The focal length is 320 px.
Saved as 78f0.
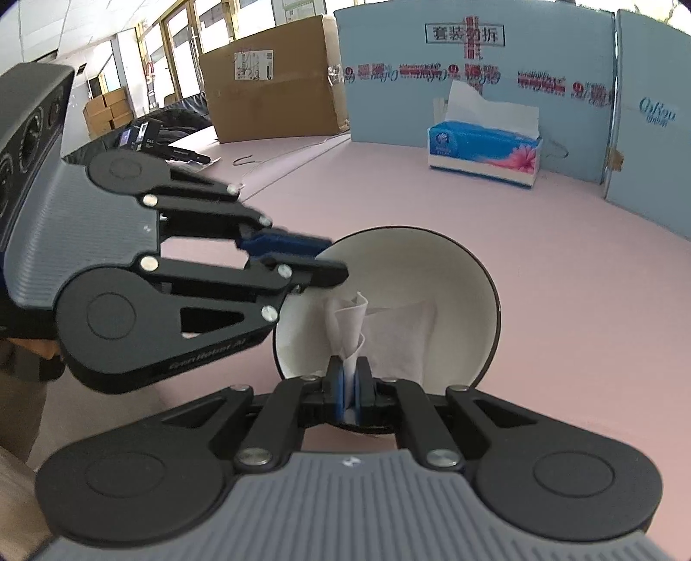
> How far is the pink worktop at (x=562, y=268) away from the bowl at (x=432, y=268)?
Around 17.7 cm, point to point.
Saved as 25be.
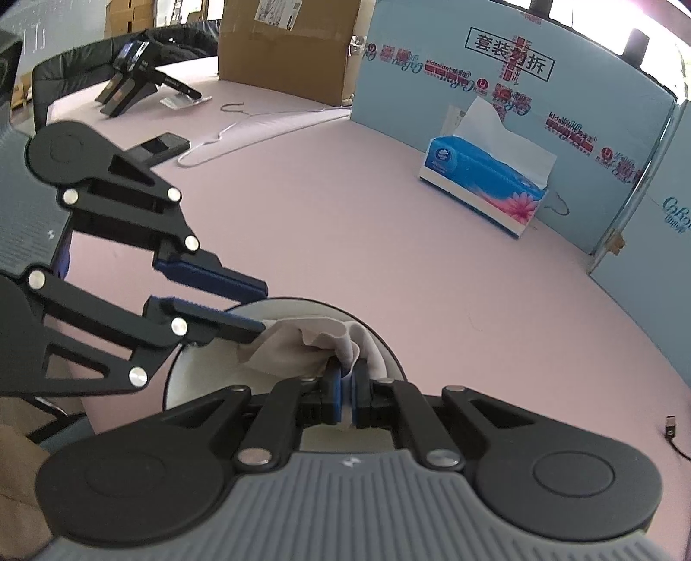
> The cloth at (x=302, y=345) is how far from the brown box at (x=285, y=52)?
roughly 70.2 cm
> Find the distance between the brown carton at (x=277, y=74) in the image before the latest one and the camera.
About 61.8 cm.
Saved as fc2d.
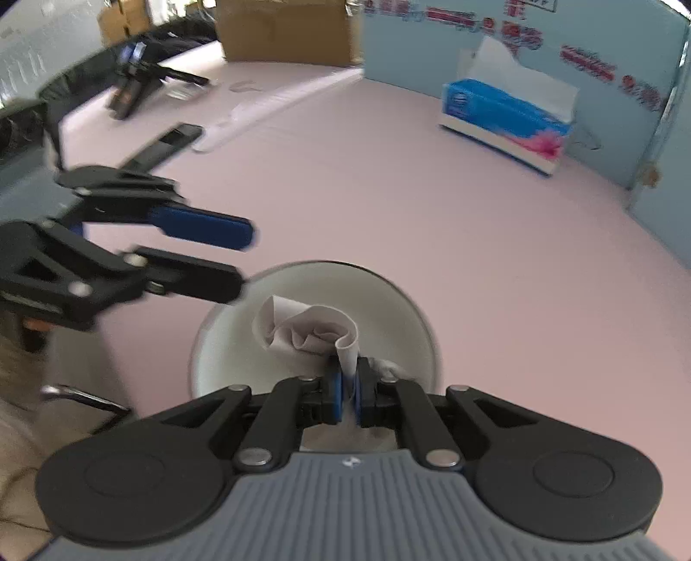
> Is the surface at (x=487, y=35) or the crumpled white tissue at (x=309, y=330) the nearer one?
The crumpled white tissue at (x=309, y=330), by the look of it.
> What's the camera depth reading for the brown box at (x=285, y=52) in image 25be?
Approximately 56.4 cm.
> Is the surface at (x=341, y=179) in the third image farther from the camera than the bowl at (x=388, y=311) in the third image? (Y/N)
Y
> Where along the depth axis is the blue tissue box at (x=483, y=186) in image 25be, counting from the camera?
Around 35.5 cm.
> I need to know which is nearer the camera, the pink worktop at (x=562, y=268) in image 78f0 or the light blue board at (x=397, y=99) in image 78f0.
The pink worktop is closest.
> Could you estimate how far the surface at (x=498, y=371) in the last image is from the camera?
I'd estimate 18.7 cm.
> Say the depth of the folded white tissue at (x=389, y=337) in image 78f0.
14.6 cm.
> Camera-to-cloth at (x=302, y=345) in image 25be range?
Roughly 14.0 cm from the viewpoint.
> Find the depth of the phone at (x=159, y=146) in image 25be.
I'd say 36.3 cm.
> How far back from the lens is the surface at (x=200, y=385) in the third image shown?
The camera is 12.8 cm from the surface at (x=200, y=385) in the third image shown.
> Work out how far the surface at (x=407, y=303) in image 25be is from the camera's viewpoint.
Roughly 25.9 cm.
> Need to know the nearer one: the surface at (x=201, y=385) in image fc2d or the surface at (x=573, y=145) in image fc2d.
The surface at (x=201, y=385) in image fc2d is the nearer one.
